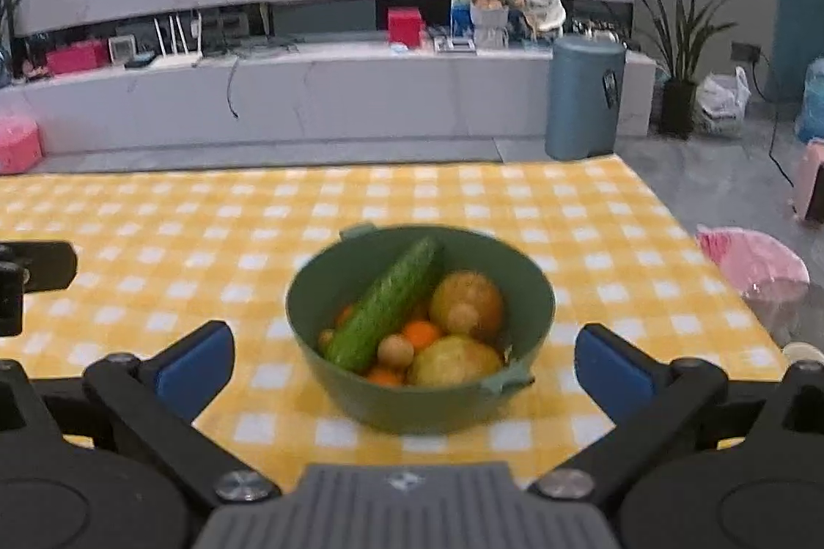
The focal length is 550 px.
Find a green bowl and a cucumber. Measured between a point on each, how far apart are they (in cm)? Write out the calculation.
Green bowl: pixel (414, 400), depth ≈ 31.9 cm
Cucumber: pixel (388, 305), depth ≈ 40.3 cm
Offset in the image plane ≈ 4.7 cm
Depth offset = 40.3 - 31.9 = 8.4 cm
Straight-line distance = sqrt(offset in the image plane^2 + depth offset^2) = sqrt(4.7^2 + 8.4^2) = 9.6 cm
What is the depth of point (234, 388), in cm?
41.3
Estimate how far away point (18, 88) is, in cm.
182.5
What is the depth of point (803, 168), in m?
1.368
